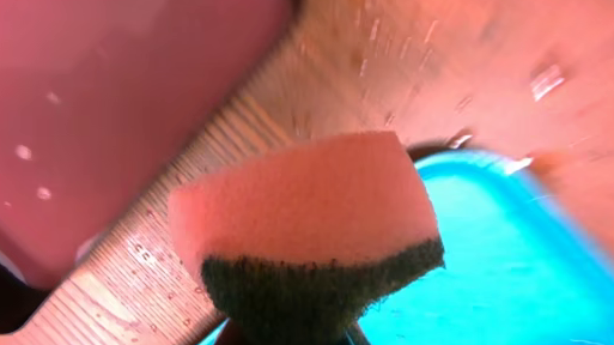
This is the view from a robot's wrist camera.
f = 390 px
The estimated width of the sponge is 46 mm.
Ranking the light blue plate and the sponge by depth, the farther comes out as the light blue plate.
